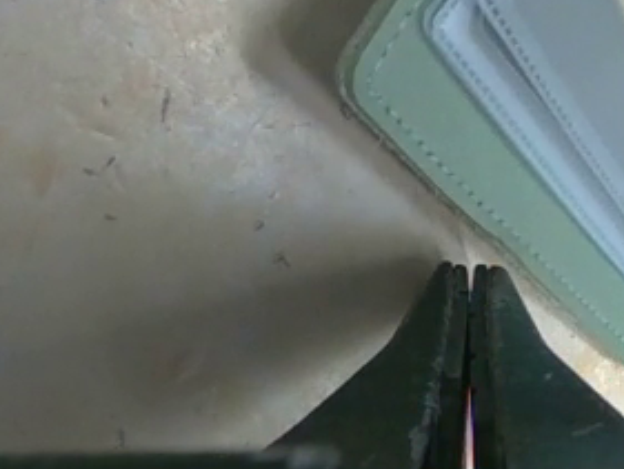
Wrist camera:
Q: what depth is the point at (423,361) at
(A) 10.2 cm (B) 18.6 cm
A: A
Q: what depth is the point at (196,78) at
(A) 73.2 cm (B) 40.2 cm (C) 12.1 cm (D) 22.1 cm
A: C
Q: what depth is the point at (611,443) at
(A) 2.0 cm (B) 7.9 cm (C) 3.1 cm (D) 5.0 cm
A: B
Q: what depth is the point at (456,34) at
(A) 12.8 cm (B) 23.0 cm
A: A
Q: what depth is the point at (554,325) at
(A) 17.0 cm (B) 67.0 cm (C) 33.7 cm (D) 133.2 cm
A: A
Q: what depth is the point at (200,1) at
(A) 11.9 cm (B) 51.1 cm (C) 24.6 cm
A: A
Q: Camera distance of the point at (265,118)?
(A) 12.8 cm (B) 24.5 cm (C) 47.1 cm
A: A
